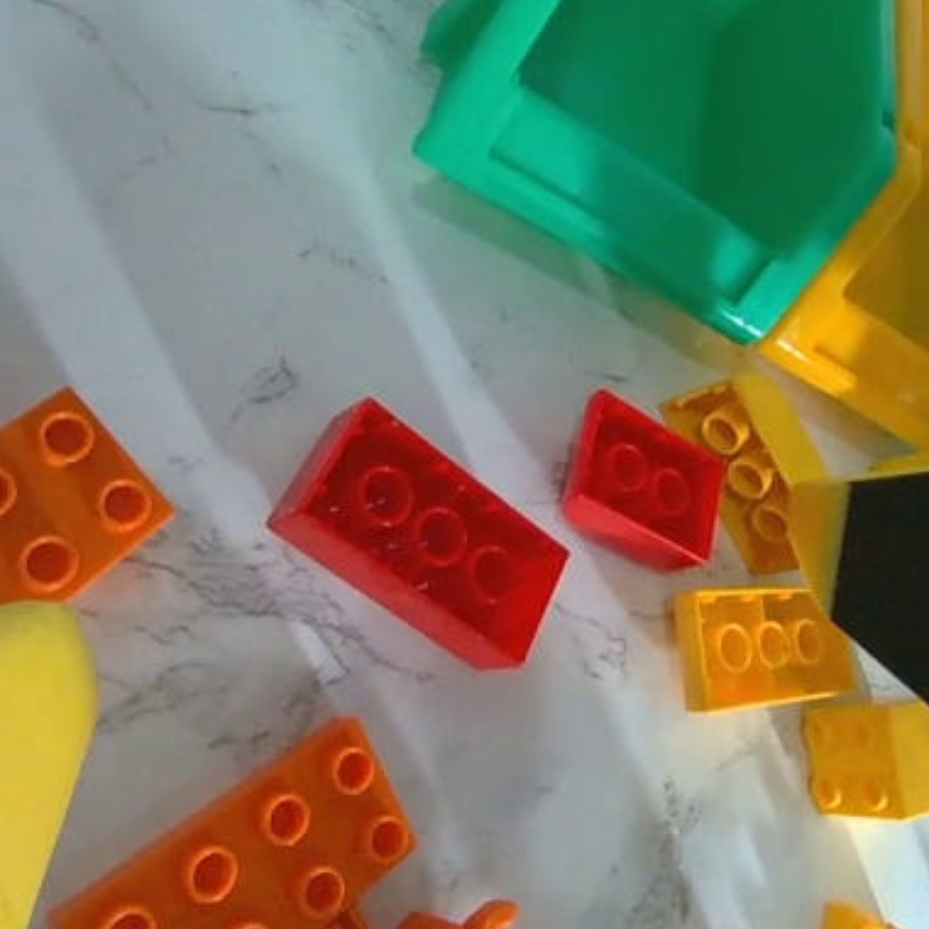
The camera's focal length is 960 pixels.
Q: Which side of the photo is the square red brick at pixel (644, 480) on, right or left?
A: left
B: right
A: B: right
Q: If a robot that mixes up left and right were told to grab the one on the left in this view, which of the square red brick at pixel (644, 480) or the long red brick at pixel (419, 531) would it grab?
A: the square red brick
B: the long red brick
A: A: the square red brick
